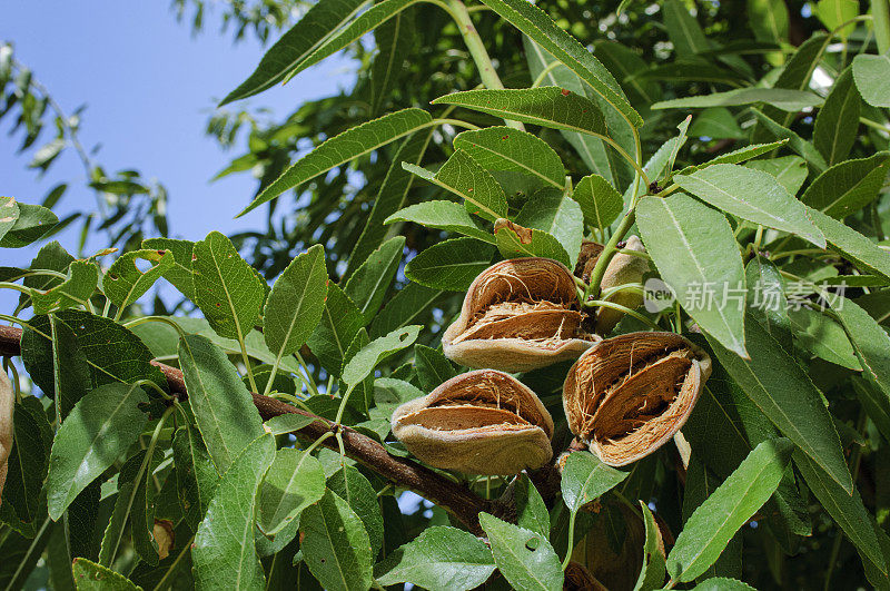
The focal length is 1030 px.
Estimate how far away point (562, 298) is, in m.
0.277
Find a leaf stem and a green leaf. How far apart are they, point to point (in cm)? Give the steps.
Leaf stem: pixel (610, 252), depth ≈ 27.9 cm
Green leaf: pixel (345, 149), depth ≈ 31.3 cm
Offset in the image plane ≈ 8.1 cm
Depth offset = 31.3 - 27.9 = 3.4 cm
Straight-line distance = √(offset in the image plane² + depth offset²) = √(8.1² + 3.4²) = 8.8 cm
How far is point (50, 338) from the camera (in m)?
0.262
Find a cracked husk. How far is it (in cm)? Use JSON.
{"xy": [477, 425], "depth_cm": 25.9}
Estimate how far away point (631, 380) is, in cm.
25.8
